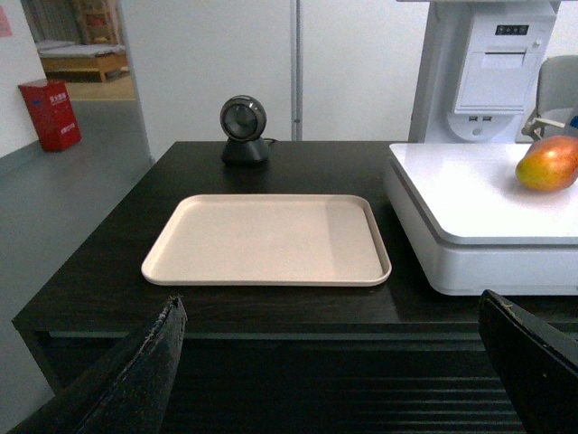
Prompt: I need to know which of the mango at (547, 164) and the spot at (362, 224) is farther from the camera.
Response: spot at (362, 224)

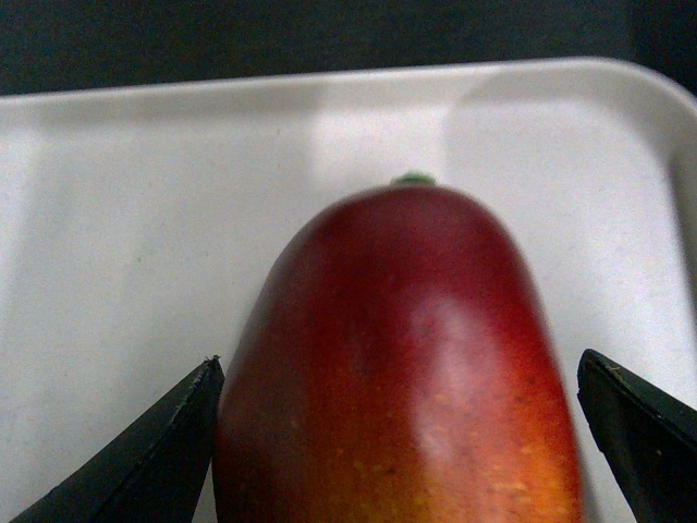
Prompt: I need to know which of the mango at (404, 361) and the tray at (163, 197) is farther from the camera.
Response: tray

